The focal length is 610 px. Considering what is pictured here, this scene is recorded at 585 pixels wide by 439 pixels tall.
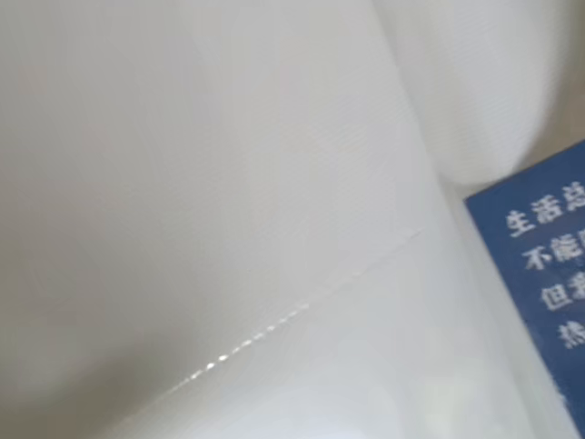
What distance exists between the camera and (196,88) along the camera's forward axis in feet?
0.428

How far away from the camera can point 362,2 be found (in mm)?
152

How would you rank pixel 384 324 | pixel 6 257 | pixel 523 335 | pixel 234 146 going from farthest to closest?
pixel 523 335, pixel 384 324, pixel 234 146, pixel 6 257

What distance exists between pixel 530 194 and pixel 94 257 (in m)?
0.112

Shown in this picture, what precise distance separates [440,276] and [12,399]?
108mm

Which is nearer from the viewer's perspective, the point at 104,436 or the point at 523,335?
the point at 104,436

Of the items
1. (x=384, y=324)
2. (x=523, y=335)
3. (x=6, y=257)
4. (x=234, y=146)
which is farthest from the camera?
(x=523, y=335)

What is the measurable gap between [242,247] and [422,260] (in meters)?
0.052

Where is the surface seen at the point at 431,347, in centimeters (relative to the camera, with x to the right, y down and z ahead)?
(3.6, 3.2, 16.6)

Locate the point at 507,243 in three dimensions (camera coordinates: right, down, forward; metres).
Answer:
(0.057, 0.006, 0.170)

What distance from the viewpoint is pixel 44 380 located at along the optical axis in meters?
0.117

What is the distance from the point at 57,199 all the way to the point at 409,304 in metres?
0.091

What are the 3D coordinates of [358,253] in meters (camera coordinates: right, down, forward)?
(0.015, 0.008, 0.151)

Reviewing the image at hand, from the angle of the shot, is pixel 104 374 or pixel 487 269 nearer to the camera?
pixel 104 374

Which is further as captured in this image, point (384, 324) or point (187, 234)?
point (384, 324)

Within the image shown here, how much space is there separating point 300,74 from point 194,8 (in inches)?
1.10

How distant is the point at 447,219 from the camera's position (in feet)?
0.545

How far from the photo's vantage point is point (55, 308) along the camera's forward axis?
118 millimetres

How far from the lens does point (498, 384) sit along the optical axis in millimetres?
180

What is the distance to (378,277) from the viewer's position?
154 mm

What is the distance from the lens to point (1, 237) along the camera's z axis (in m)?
0.113

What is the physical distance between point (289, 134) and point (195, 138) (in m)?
0.023

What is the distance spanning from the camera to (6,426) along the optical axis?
11.4 centimetres
